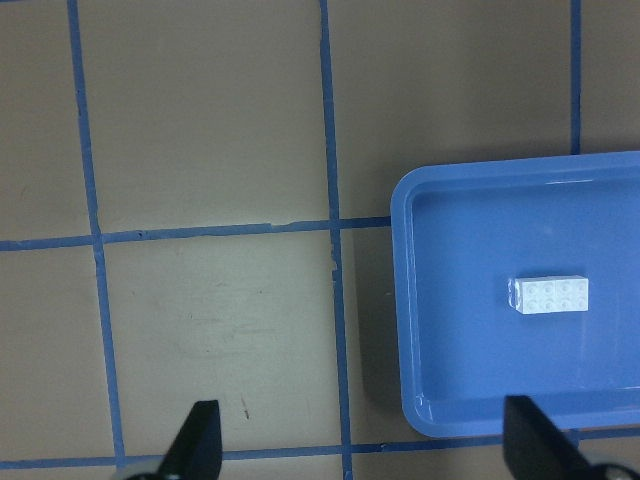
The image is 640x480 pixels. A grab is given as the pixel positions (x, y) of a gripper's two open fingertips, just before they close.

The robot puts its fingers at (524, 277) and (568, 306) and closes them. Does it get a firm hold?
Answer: No

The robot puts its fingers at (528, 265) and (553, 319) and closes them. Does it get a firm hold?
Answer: Yes

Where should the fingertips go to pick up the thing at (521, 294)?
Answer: [[546, 266], [546, 318]]

